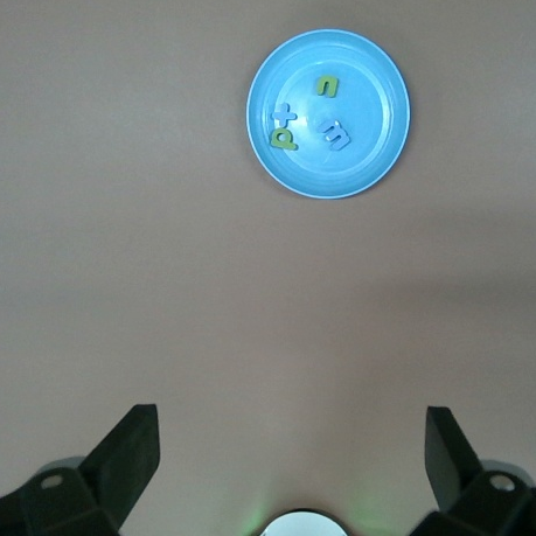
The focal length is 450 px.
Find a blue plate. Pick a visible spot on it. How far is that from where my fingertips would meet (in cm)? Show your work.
Where the fingertips would meet: pixel (291, 431), depth ≈ 16.4 cm
Blue plate: pixel (378, 105), depth ≈ 56.2 cm
Forward = object depth - fingertip depth = 56.2 - 16.4 = 39.8 cm
Right of the fingertips ≈ 8.3 cm
Down from the fingertips ≈ -25.5 cm
Straight-line distance = √(forward² + right² + down²) = √(39.8² + 8.3² + (-25.5)²) = 48.0 cm
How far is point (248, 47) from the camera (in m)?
0.56
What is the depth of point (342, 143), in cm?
57.2
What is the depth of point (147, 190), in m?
0.60
